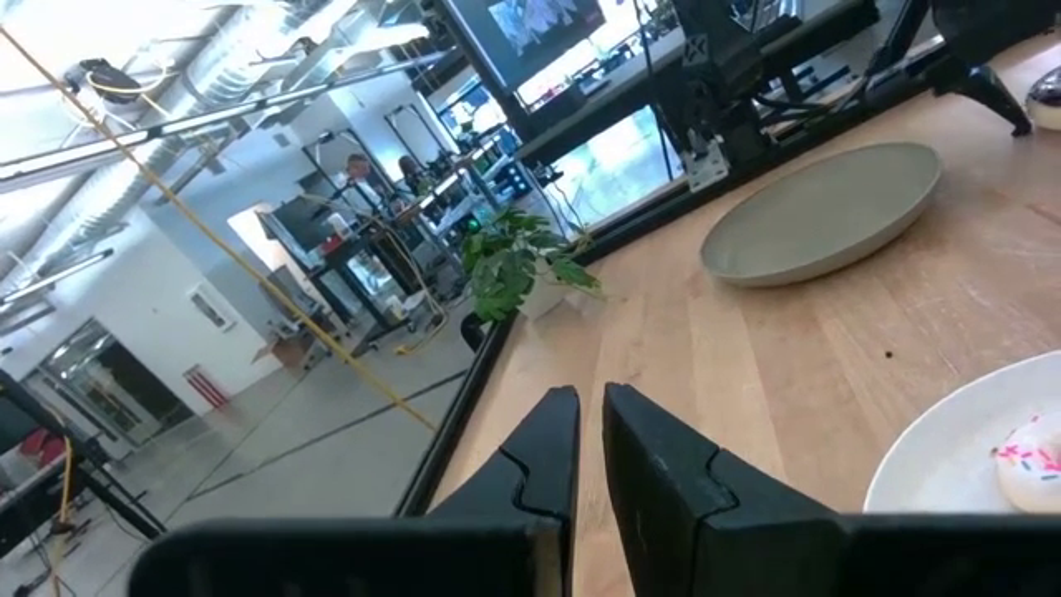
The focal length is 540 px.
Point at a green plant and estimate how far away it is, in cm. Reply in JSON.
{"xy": [514, 251], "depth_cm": 63.1}
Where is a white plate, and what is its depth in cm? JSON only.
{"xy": [934, 478], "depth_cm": 22.6}
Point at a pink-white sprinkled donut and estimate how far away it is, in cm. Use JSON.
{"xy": [1030, 450], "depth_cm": 20.4}
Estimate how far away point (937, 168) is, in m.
0.38
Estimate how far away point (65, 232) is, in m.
3.79
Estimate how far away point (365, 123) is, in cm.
419.8
